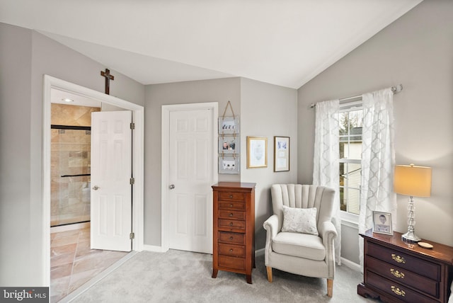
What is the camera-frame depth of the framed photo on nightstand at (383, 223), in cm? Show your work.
Opposite edges: (382, 212), (382, 234)
Physical span across the view ~ 21.9 cm
Span in the image = 234 - 212 = 22 px
Focal length ~ 200 px
Depth = focal length * physical span / span in the image = 200 * 21.9 / 22 = 199.1 cm
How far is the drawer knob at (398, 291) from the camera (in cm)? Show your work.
Opposite edges: (390, 287), (405, 295)
Physical span across the view ~ 14.8 cm
Span in the image = sqrt((405 - 390)**2 + (295 - 287)**2) = 17 px
Depth = focal length * physical span / span in the image = 200 * 14.8 / 17 = 174.1 cm
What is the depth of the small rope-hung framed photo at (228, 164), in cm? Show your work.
Opposite edges: (218, 164), (239, 164)
Physical span across the view ~ 28.8 cm
Span in the image = 239 - 218 = 21 px
Depth = focal length * physical span / span in the image = 200 * 28.8 / 21 = 274.3 cm
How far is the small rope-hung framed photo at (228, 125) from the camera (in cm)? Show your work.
Opposite edges: (218, 125), (238, 125)
Physical span across the view ~ 27.0 cm
Span in the image = 238 - 218 = 20 px
Depth = focal length * physical span / span in the image = 200 * 27.0 / 20 = 270.0 cm
